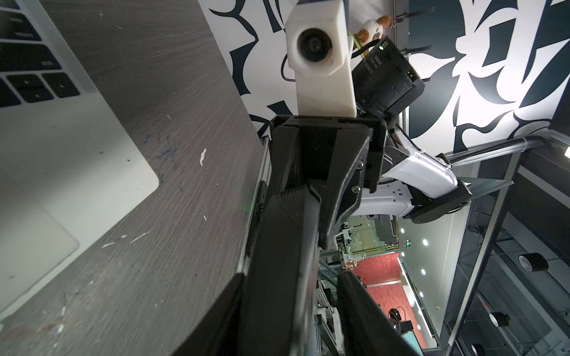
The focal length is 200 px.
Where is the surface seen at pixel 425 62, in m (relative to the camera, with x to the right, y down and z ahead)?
(0.374, -0.284, 0.552)

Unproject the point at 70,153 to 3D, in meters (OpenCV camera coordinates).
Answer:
(-0.169, -0.013, 0.153)

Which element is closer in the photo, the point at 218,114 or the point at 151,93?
the point at 151,93

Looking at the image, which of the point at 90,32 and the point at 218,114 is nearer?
the point at 90,32

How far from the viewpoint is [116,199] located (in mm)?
177

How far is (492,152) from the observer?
2.221 ft

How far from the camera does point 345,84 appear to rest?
136 mm

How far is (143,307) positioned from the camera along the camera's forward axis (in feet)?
0.593

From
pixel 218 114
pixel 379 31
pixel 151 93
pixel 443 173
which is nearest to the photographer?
pixel 151 93

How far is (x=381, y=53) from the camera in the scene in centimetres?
18.5

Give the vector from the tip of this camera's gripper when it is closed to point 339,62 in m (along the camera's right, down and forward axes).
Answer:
(0.031, -0.114, 0.029)

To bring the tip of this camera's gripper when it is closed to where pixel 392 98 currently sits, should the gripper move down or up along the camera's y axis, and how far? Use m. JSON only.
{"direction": "up", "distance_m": 0.120}

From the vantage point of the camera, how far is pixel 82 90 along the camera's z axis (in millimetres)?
171

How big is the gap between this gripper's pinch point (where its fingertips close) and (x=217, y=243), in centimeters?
24.5

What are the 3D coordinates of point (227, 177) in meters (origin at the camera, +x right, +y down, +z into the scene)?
(-0.122, 0.011, 0.389)

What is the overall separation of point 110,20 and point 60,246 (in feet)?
0.739

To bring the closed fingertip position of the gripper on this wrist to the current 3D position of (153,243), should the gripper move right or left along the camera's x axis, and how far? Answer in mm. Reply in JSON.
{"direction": "left", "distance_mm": 141}

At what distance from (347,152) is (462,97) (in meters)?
0.708

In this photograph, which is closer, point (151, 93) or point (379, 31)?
point (151, 93)

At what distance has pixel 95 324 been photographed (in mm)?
145

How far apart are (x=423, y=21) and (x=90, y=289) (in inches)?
29.60

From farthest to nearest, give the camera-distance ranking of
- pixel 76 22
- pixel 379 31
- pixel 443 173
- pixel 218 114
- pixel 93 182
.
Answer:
pixel 379 31
pixel 218 114
pixel 443 173
pixel 76 22
pixel 93 182

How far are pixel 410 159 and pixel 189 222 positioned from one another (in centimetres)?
33.5

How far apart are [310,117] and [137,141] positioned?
19.2 cm

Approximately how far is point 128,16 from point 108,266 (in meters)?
0.272

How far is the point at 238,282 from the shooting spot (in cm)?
8.4

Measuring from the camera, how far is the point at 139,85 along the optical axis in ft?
0.776
